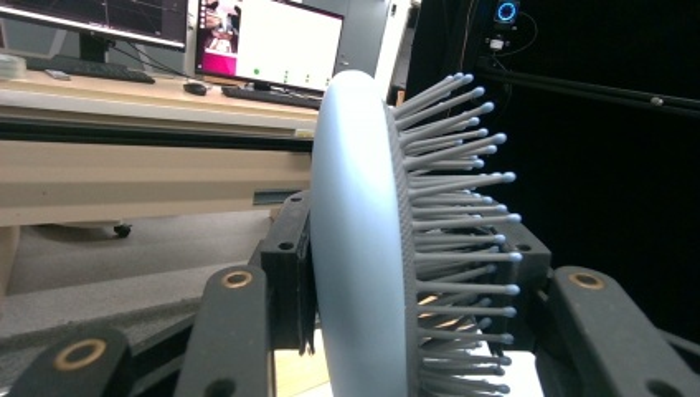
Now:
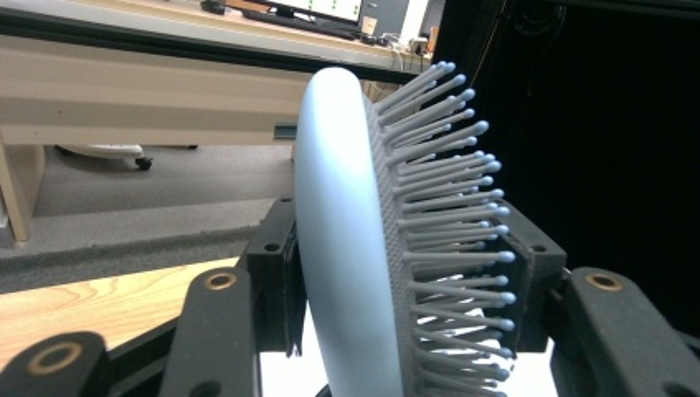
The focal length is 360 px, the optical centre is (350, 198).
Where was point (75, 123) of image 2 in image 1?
[58, 202]
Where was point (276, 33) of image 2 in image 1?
[255, 111]
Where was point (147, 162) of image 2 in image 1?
[126, 229]
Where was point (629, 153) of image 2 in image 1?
[578, 211]
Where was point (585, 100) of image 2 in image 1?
[536, 163]
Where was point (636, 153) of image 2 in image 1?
[584, 211]
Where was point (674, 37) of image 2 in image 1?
[600, 114]
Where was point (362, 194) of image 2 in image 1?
moved
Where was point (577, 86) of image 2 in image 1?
[528, 151]
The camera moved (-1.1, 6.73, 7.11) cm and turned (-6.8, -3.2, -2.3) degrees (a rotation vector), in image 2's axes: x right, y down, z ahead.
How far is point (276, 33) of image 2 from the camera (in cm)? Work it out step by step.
In image 1: (255, 111)
Lens distortion: small
With the camera's turn undone = (255, 111) rotated by (6.8, 3.2, 2.3) degrees = (278, 62)
Shift in y = 62 - 33 = 29 px
Pixels from centre = 62 - 198 = -136 px
Depth = (focal length * move down - pixels from centre * move ahead) / shift = (360 * 6.73 - (-136) * 7.11) / 29 = (2422.8 - (-966.96)) / 29 = 3389.76 / 29 = 116.9 cm
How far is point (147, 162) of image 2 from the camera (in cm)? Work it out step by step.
In image 1: (126, 229)
Lens distortion: small
With the camera's turn undone = (126, 229) rotated by (6.8, 3.2, 2.3) degrees = (153, 178)
Shift in y = 178 - 162 = 16 px
Pixels from centre = 178 - 198 = -20 px
Depth = (focal length * move down - pixels from centre * move ahead) / shift = (360 * 6.73 - (-20) * 7.11) / 16 = (2422.8 - (-142.2)) / 16 = 2565 / 16 = 160.3 cm
